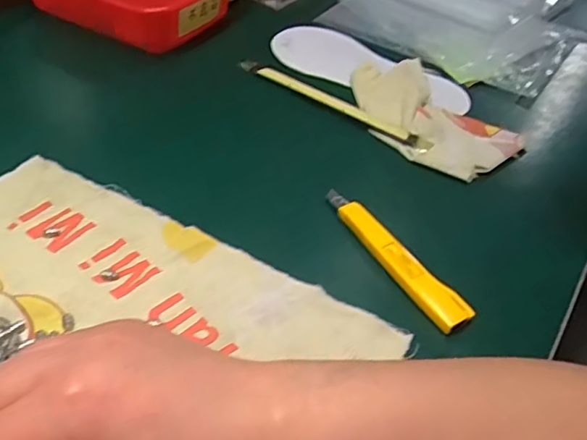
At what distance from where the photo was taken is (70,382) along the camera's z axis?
0.618 ft

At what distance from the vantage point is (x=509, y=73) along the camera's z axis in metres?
0.555

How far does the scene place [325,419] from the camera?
21.8cm

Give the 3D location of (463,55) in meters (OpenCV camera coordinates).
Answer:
(0.175, -0.170, 0.570)

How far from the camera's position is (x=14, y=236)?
36.4cm

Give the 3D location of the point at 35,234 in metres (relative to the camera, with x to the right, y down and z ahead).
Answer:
(-0.171, 0.009, 0.368)

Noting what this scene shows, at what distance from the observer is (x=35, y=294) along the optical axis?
329 millimetres

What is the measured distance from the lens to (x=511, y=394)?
0.852ft

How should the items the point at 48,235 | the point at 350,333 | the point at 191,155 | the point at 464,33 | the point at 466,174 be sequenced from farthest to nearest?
the point at 191,155
the point at 464,33
the point at 466,174
the point at 48,235
the point at 350,333

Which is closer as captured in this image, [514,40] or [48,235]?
[48,235]

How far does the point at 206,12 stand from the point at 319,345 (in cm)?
39.0

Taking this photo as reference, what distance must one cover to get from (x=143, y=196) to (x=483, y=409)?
51.6cm

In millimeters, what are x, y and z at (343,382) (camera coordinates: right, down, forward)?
(21, 68, 230)

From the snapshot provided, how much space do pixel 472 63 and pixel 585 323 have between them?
32.97 inches

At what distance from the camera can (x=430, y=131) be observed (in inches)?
18.17

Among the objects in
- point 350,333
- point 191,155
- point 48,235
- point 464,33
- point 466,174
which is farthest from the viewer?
point 191,155

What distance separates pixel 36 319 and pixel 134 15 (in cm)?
31.7

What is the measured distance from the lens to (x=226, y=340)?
1.040 feet

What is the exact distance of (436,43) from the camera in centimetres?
57.8

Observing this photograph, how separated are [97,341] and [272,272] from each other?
0.162 m

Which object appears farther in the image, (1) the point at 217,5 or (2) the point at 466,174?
(1) the point at 217,5

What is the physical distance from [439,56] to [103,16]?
0.334 m
